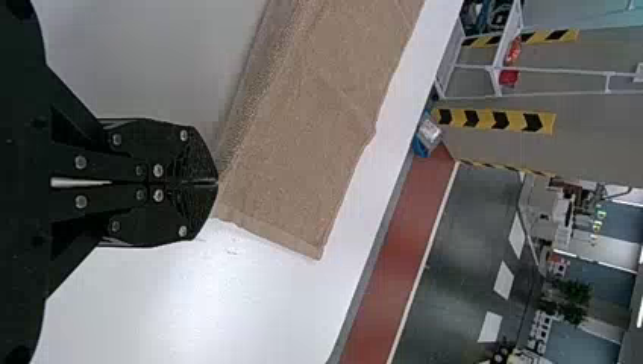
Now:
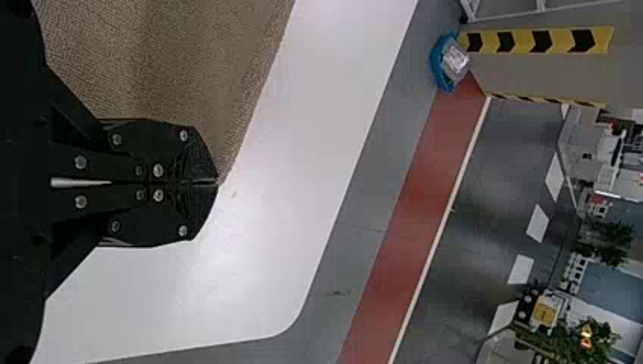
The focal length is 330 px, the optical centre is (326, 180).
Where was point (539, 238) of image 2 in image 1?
[505, 296]
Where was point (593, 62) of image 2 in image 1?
[542, 141]
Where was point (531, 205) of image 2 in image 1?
[497, 263]
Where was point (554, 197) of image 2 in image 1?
[517, 255]
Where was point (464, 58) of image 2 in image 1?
[437, 129]
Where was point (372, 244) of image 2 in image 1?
[353, 300]
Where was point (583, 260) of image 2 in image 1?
[547, 318]
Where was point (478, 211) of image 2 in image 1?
[449, 268]
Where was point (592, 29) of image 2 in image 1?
[539, 114]
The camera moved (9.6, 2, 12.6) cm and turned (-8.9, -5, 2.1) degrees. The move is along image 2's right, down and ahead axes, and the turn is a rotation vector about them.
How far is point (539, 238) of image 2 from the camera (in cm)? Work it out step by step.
In image 1: (505, 296)
Lens distortion: small
Corrected for the turn = (505, 296) rotated by (8.9, 5, -2.1) degrees = (539, 238)
Shift in x = 539 - 539 = 0 px, too small to triangulate
Depth ≈ 677.4 cm
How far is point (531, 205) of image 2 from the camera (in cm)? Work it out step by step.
In image 1: (497, 263)
Lens distortion: small
Corrected for the turn = (497, 263) rotated by (8.9, 5, -2.1) degrees = (532, 206)
Shift in x = 532 - 531 = 1 px, too small to triangulate
Depth ≈ 536.6 cm
